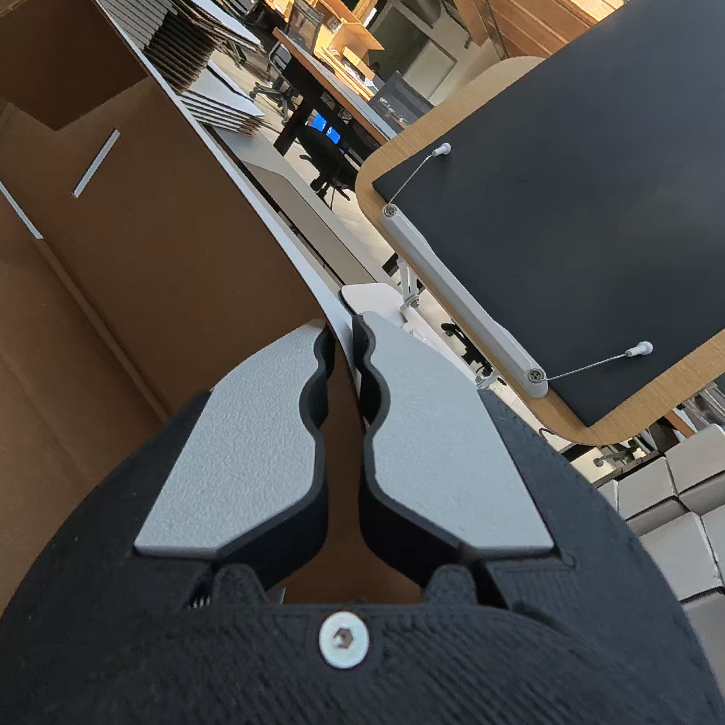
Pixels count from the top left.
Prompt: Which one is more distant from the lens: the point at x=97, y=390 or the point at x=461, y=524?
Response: The point at x=97, y=390

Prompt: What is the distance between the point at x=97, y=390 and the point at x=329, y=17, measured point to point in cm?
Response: Approx. 559.0 cm

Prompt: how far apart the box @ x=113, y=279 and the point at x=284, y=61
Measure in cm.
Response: Approx. 497.1 cm

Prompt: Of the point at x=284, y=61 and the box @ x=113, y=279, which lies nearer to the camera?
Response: The box @ x=113, y=279

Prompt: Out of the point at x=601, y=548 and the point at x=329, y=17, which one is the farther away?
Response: The point at x=329, y=17

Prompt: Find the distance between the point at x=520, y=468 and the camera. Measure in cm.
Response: Approx. 7.9 cm

